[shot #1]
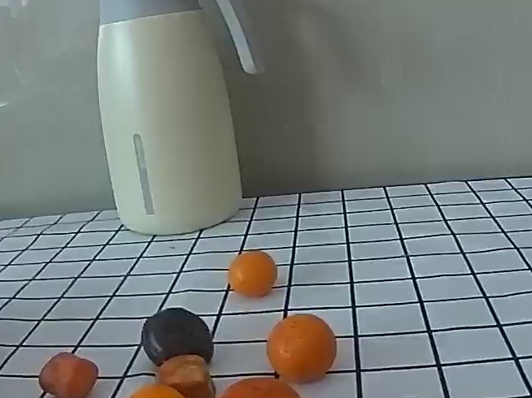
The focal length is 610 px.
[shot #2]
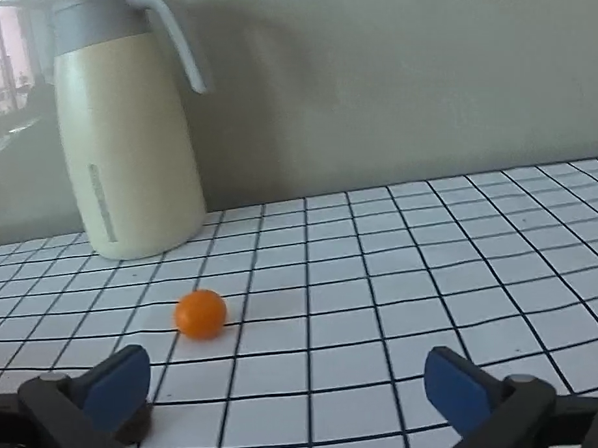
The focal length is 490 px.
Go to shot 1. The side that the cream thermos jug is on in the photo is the left.
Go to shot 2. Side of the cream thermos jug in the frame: left.
